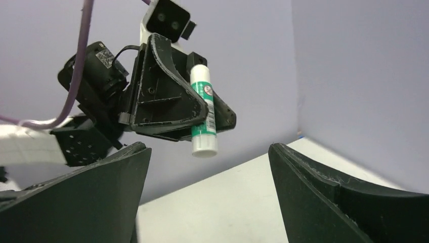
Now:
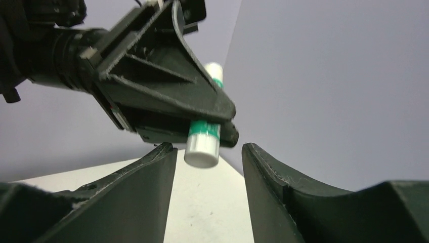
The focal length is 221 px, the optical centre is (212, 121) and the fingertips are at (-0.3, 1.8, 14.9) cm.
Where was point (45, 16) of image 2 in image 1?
[109, 91]
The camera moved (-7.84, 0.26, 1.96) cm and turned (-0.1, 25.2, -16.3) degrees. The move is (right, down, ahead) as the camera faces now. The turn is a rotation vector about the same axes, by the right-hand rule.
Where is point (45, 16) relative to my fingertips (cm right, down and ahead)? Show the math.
Match in image 1: (109, 91)
Lens distortion: small
Without the rotation = (109, 91) rotated by (0.1, -25.2, 16.3) degrees = (-30, 23)
Disparity in x = -30 - 45 = -75 px
Pixels from centre = -30 - 212 = -242 px
Depth = (focal length · move right - pixels from centre · move ahead) / disparity = (221 · (-7.84) - (-242) · 1.96) / (-75) = (-1732.64 - (-474.32)) / (-75) = -1258.32 / (-75) = 16.8 cm
Right of the camera ≈ -13.0 cm
Down from the camera ≈ -8.1 cm
From the fingertips = (right, down, depth) - fingertips = (-13.0, -8.1, 16.8) - (-0.3, 1.8, 14.9) = (-12.7, -9.9, 1.9) cm
If I closed now, would that point be between the fingertips? no
